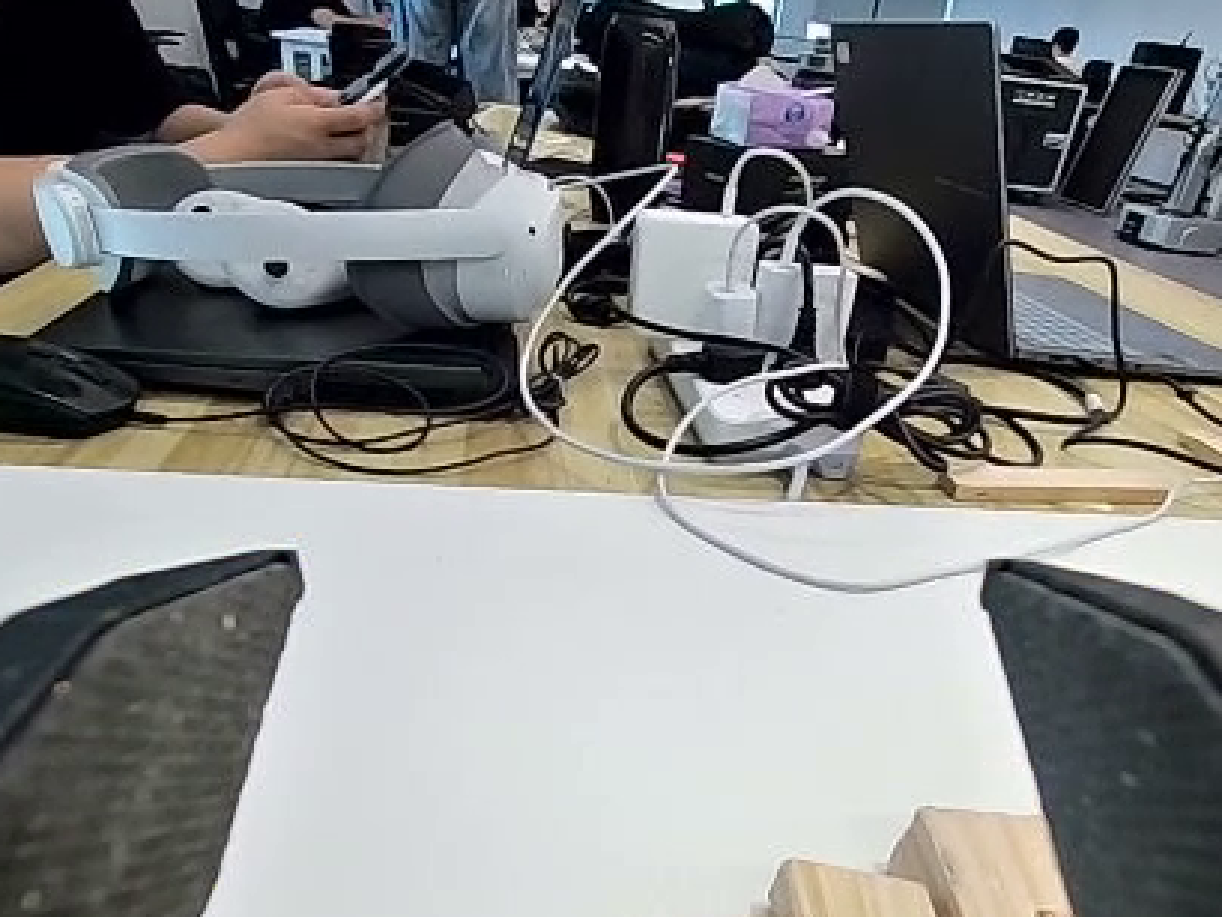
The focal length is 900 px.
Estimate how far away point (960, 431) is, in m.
0.495
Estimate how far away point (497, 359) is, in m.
0.504
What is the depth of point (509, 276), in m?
0.504
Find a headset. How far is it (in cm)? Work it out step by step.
Pixel: (446, 234)
Opposite edges: (55, 254), (562, 217)
Size in the image = √((562 − 55)² + (254 − 217)²) = 508 px
Physical size ≈ 26.8 cm
Distance from the camera = focal length × physical size / size in the image = 900 × 26.8 / 508 = 47.5 cm
